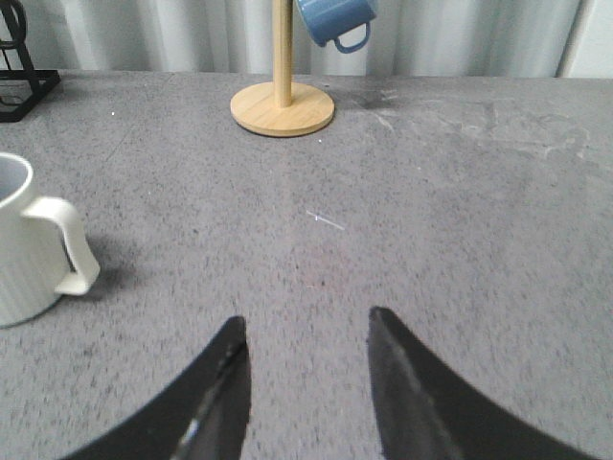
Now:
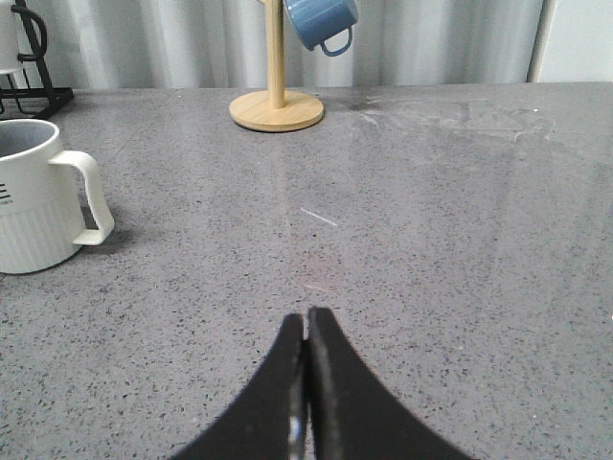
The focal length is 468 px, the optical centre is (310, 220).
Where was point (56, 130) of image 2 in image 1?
[29, 171]
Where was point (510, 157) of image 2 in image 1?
[540, 182]
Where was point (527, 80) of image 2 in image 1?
[558, 74]
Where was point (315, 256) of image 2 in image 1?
[323, 313]
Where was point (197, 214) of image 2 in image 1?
[193, 248]
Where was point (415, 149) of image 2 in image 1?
[434, 165]
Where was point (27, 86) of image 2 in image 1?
[8, 68]
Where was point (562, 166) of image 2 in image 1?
[597, 196]
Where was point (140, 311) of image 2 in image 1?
[128, 383]
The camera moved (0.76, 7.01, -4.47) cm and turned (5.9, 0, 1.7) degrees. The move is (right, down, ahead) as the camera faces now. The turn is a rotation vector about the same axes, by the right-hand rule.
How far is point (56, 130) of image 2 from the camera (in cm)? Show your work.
In image 1: (29, 171)
Lens distortion: small
With the camera's turn undone = (29, 171) rotated by (-5.9, 0, -1.7) degrees = (30, 228)
Parallax in y = 228 - 130 = 98 px
Pixels from centre = 228 - 220 = 8 px
Depth = (focal length * move down - pixels from centre * move ahead) / parallax = (468 * 7.01 - 8 * (-4.47)) / 98 = (3280.68 - (-35.76)) / 98 = 3316.44 / 98 = 33.8 cm
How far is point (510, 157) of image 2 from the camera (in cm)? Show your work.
In image 1: (540, 182)
Lens distortion: small
With the camera's turn undone = (540, 182) rotated by (-5.9, 0, -1.7) degrees = (539, 223)
Parallax in y = 223 - 157 = 66 px
Pixels from centre = 223 - 220 = 3 px
Depth = (focal length * move down - pixels from centre * move ahead) / parallax = (468 * 7.01 - 3 * (-4.47)) / 66 = (3280.68 - (-13.41)) / 66 = 3294.09 / 66 = 49.9 cm
